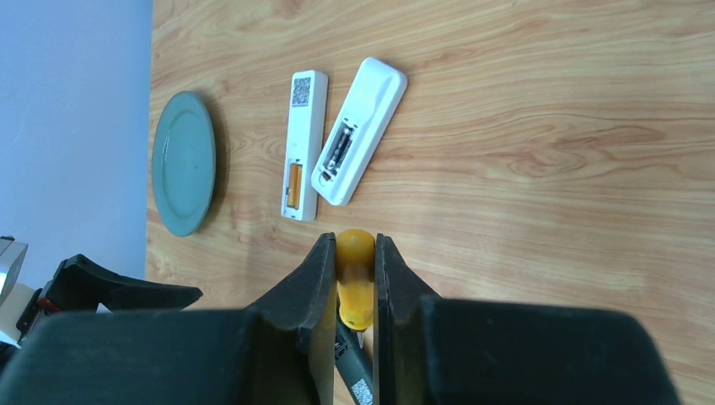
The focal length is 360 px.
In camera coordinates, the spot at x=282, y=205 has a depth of 42 centimeters.
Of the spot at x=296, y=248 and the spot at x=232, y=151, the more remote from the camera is the spot at x=232, y=151.
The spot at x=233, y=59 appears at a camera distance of 49 centimeters.
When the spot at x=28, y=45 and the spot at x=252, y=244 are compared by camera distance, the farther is the spot at x=28, y=45.
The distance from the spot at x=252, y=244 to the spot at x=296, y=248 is 8 centimeters.
